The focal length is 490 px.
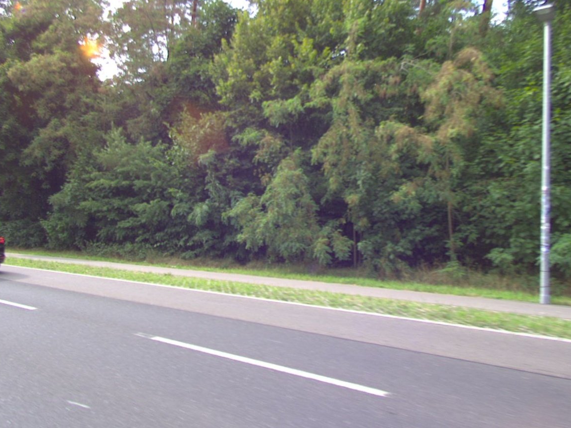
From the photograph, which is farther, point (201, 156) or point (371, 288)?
point (201, 156)

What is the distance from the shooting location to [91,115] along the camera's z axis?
22315 mm

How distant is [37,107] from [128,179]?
1043cm

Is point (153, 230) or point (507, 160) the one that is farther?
point (153, 230)

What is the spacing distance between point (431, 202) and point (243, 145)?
827 cm

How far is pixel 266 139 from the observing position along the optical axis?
16761 millimetres

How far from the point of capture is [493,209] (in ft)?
41.4

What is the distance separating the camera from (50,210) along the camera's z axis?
2760 cm

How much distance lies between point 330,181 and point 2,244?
9.83 meters

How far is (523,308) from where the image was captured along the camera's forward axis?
903cm

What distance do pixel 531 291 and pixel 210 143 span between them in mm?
13118

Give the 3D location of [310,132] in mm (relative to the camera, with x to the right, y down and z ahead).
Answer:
(910, -2977, 18589)

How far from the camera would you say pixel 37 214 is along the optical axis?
28.1 meters

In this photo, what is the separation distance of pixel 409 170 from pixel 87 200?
550 inches

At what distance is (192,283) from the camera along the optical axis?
11026 mm

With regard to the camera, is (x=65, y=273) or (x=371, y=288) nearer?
(x=371, y=288)

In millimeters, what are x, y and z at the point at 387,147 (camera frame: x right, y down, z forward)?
(2875, -1862, 14353)

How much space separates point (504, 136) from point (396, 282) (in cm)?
500

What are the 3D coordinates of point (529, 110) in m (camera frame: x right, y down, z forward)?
(6.62, -2.77, 14.04)

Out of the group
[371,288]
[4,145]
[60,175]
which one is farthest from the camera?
[60,175]

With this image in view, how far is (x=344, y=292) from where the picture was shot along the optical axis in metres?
10.6

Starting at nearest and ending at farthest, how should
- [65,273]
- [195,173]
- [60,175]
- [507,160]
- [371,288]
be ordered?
[371,288]
[65,273]
[507,160]
[195,173]
[60,175]

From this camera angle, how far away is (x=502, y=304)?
943cm
